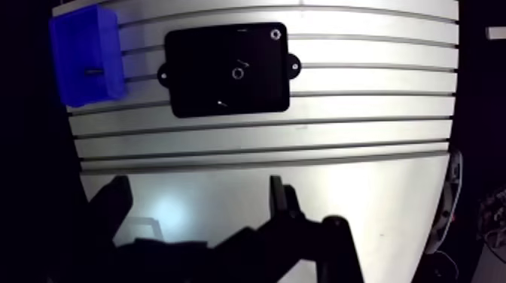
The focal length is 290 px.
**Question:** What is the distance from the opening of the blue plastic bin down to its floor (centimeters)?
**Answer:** Around 7.2 centimeters

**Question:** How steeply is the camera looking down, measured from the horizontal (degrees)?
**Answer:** Around 72 deg

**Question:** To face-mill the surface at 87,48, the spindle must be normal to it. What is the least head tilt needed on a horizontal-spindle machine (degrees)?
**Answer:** Around 85 deg

